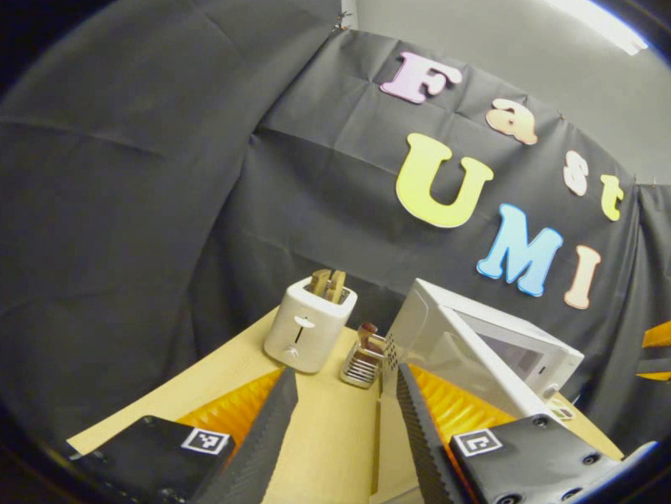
(1) Depth difference? the spot at [453, 254] vs. the spot at [167, 242]. Use cm. Reply in plain English.
Solution: The gap is 23.8 cm.
(2) which is nearer, the spot at [261, 330] or the spot at [558, 154]
Reply in plain English.
Solution: Pretty sure it's the spot at [261, 330].
(3) So how far away from us is the spot at [427, 133] in this picture in cm? Reply in plain English.
Solution: Depth: 84.8 cm.
